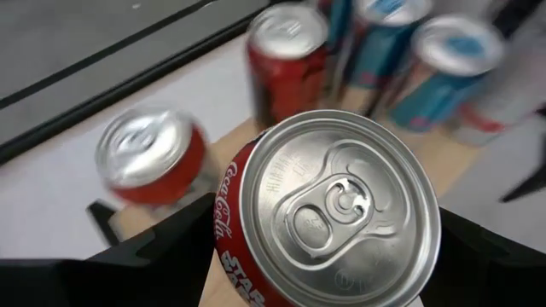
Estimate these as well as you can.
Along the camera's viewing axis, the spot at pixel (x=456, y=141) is 29 centimetres out.
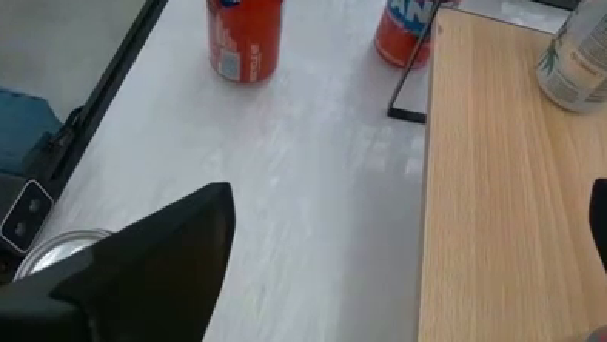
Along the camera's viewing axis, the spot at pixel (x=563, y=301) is 27 centimetres out.
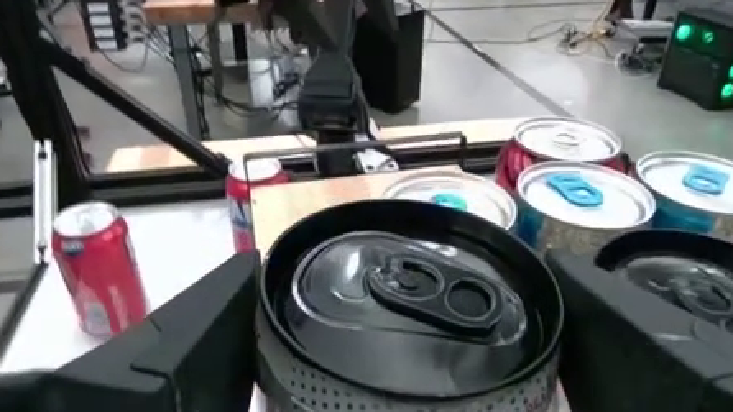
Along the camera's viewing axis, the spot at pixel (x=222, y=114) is 253 centimetres out.
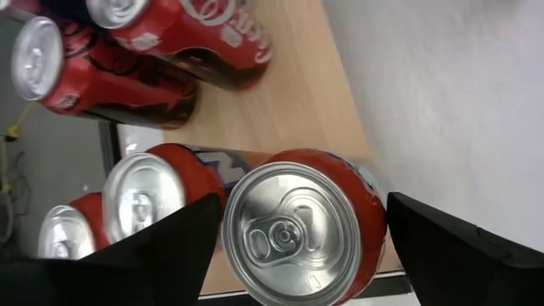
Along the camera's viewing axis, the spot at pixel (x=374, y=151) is 34 centimetres out.
